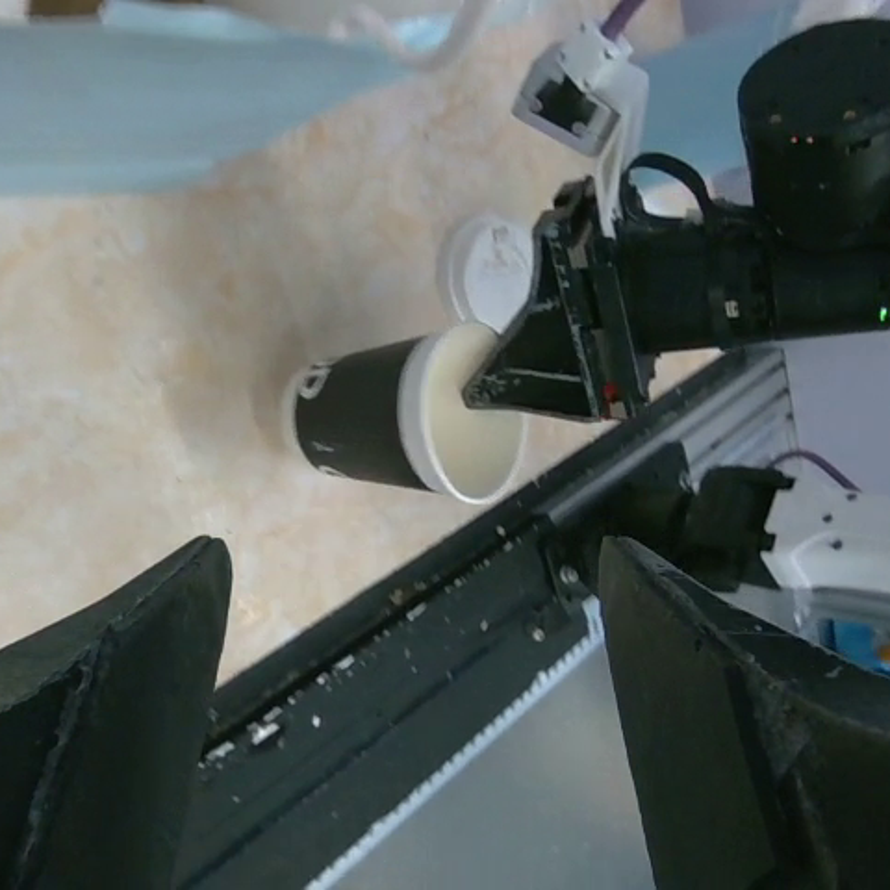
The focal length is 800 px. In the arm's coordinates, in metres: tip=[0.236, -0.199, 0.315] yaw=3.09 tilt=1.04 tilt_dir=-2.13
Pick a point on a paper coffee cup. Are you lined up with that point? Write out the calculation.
Paper coffee cup: at (384, 427)
Spot straight below the gripper: (14, 478)
Offset right in the image ≈ 0.135 m
Offset up in the image ≈ 0.024 m
Image right, in the arm's axes = (cos(yaw), sin(yaw)) = (cos(3.09), sin(3.09)) = (-0.999, 0.052)
Image up, in the arm's axes = (-sin(yaw), cos(yaw)) = (-0.052, -0.999)
Move = offset right × image right + offset up × image up = 0.135 × (-0.999, 0.052) + 0.024 × (-0.052, -0.999) = (-0.136, -0.017) m
New position = tip + move = (0.236, -0.199) + (-0.136, -0.017) = (0.100, -0.216) m
Distance to move = √((-0.136)² + (-0.017)²) = 0.137 m
Lined up (within 0.02 m)? 0.137 ≥ 0.02, so no
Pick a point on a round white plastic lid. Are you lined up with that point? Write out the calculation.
Round white plastic lid: at (488, 249)
Spot straight below the gripper: (14, 478)
Offset right in the image ≈ 0.302 m
Offset up in the image ≈ 0.150 m
Image right, in the arm's axes = (cos(yaw), sin(yaw)) = (cos(3.09), sin(3.09)) = (-0.999, 0.052)
Image up, in the arm's axes = (-sin(yaw), cos(yaw)) = (-0.052, -0.999)
Move = offset right × image right + offset up × image up = 0.302 × (-0.999, 0.052) + 0.150 × (-0.052, -0.999) = (-0.309, -0.134) m
New position = tip + move = (0.236, -0.199) + (-0.309, -0.134) = (-0.073, -0.333) m
Distance to move = √((-0.309)² + (-0.134)²) = 0.337 m
Lined up (within 0.02 m)? 0.337 ≥ 0.02, so no
